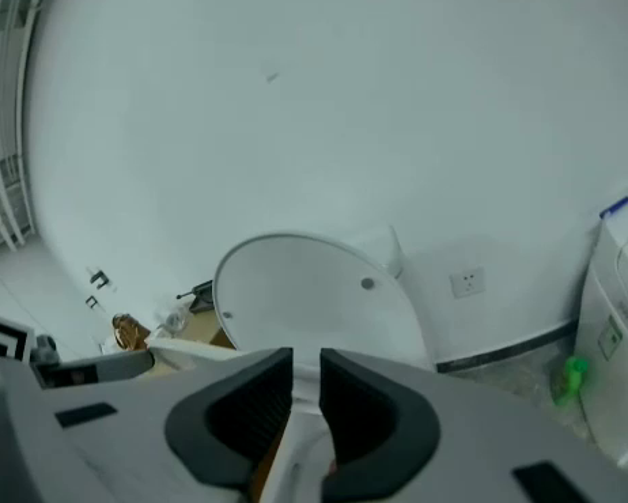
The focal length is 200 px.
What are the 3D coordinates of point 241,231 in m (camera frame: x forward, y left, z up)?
(0.538, 0.198, 0.053)

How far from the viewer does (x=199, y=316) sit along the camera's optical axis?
667mm

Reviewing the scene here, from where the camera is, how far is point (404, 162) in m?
0.36

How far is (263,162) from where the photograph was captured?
42.2cm

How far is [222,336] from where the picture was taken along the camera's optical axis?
48.6 centimetres

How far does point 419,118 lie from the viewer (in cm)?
30.9

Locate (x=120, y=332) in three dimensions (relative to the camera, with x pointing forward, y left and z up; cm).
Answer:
(57.9, 74.3, -31.9)

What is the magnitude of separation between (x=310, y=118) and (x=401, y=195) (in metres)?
0.23

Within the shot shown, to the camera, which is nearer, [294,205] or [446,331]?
[294,205]

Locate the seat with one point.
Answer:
[284, 492]

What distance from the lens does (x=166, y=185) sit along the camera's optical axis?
1.691 feet

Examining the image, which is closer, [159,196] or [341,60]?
[341,60]

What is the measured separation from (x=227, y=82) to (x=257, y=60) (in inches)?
3.18

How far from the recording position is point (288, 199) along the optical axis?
1.495 ft

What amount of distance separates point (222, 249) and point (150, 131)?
0.41 m

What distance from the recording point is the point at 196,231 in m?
0.58

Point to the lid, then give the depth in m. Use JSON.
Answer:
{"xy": [302, 294], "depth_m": 0.279}

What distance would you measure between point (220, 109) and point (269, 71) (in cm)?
13.8
